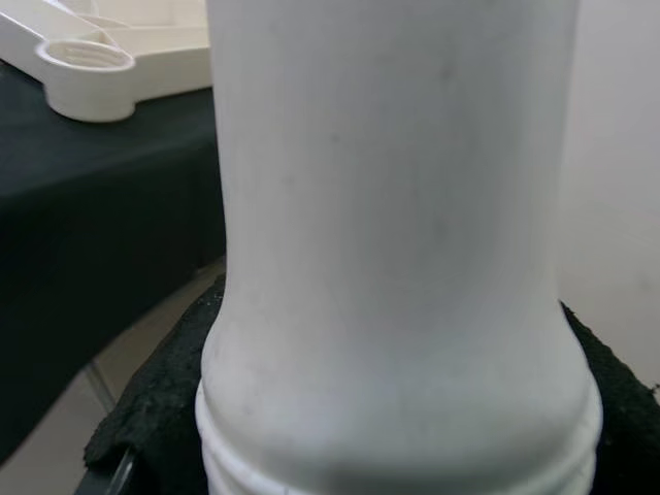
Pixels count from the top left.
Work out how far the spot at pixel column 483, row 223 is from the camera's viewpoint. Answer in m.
0.061 m.
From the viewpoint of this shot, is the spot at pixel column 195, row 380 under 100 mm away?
Yes.
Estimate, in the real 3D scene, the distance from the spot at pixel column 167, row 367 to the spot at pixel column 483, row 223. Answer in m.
0.051 m.
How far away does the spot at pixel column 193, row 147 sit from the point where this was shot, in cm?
30.5 cm.
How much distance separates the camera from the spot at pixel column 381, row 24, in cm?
5.2 cm.
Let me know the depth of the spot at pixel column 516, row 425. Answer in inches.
2.2 in.
